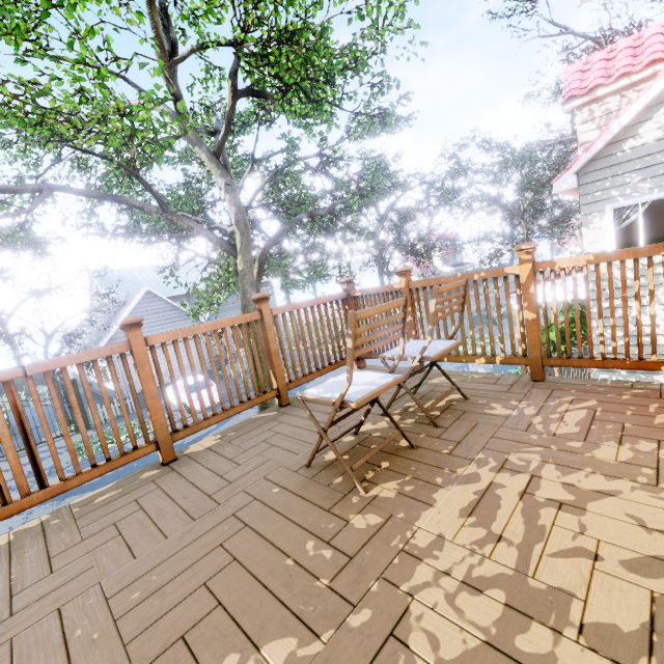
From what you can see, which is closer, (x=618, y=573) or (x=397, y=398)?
(x=618, y=573)

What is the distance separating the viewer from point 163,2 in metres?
8.00

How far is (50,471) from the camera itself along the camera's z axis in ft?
41.8

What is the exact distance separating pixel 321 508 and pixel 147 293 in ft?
72.7

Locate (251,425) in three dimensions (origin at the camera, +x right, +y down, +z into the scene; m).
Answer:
(-0.70, 0.82, 2.89)

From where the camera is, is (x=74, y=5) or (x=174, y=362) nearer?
(x=74, y=5)

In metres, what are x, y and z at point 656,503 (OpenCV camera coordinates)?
(1.29, 0.68, 1.32)

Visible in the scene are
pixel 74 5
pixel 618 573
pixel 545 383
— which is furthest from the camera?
pixel 74 5

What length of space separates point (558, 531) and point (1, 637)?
2.17 metres

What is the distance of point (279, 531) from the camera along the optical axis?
1.55 m

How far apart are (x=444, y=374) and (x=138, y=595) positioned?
89.4 inches

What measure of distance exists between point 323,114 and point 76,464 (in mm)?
8153

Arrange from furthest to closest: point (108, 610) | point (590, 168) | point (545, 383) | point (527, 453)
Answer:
point (590, 168), point (545, 383), point (527, 453), point (108, 610)

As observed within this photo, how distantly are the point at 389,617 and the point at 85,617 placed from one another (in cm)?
118

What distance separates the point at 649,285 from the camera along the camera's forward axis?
2123 millimetres

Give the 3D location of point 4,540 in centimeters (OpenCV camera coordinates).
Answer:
(-187, 119, 190)

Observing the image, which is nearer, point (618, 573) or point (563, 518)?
point (618, 573)

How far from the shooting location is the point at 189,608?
4.08 ft

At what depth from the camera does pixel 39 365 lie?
198 cm

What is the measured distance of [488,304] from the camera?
284 cm

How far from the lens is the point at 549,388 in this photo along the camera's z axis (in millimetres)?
2521

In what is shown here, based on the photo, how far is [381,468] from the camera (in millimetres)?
1902

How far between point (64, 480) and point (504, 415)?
2.85m
